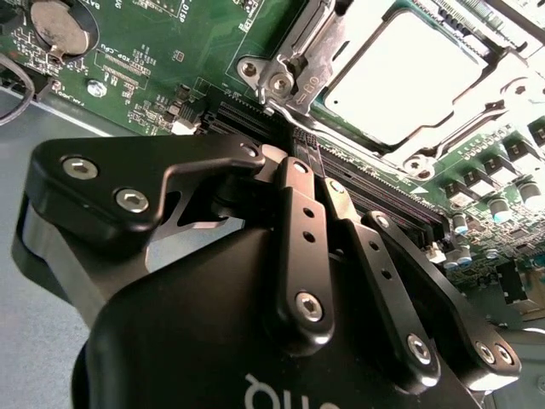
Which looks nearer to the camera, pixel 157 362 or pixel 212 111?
pixel 157 362

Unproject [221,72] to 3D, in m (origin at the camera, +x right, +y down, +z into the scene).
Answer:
(-0.019, -0.052, 0.134)

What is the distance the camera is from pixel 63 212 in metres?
0.070

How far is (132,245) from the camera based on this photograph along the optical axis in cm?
7.4

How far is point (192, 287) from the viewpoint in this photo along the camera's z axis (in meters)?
0.068

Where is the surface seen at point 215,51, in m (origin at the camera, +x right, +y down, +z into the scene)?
(-0.021, -0.057, 0.127)

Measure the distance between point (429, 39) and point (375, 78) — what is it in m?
0.020

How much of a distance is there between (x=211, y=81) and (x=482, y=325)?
0.128 m

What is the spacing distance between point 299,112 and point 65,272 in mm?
101

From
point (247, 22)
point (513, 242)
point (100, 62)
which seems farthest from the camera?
point (513, 242)

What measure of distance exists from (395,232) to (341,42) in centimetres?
7.0

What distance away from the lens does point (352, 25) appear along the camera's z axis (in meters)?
0.106

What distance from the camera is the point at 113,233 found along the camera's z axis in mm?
69

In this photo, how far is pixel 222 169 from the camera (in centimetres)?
10.8

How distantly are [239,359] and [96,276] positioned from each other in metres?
0.034

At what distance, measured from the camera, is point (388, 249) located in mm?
119

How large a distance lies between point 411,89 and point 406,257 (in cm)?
6.0

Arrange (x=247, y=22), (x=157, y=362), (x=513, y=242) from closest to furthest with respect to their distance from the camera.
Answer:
(x=157, y=362) < (x=247, y=22) < (x=513, y=242)

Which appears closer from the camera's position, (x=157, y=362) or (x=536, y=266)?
(x=157, y=362)

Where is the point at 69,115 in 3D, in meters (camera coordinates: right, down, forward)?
(-0.093, -0.041, 0.155)

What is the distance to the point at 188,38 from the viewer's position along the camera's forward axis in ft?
0.409

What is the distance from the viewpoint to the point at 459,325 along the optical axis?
0.306 ft

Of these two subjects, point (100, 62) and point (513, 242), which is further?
point (513, 242)
